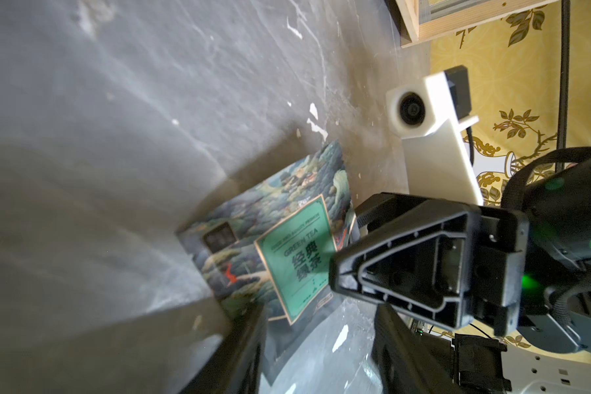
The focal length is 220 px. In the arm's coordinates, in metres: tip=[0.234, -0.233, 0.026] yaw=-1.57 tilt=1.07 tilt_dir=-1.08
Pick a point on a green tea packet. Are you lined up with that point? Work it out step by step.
Green tea packet: at (294, 260)
Where the gripper would land if it went straight down: (279, 301)
Gap right in the picture ~ 0.008 m
Gap up in the picture ~ 0.018 m
Picture right, in the arm's axes = (cos(yaw), sin(yaw)) = (cos(-1.57), sin(-1.57)) = (0.001, -1.000)
Picture up, in the arm's axes = (-sin(yaw), cos(yaw)) = (1.000, 0.001)
Move = gap right * picture right + gap up * picture up = 0.008 * (0.001, -1.000) + 0.018 * (1.000, 0.001) = (0.018, -0.008) m
New position = tip + move = (0.234, -0.233) + (0.018, -0.008) = (0.252, -0.241) m
Distance to move = sqrt(0.018**2 + (-0.008)**2) = 0.01970 m
Lined up (within 0.02 m)? 0.01970 < 0.02, so yes
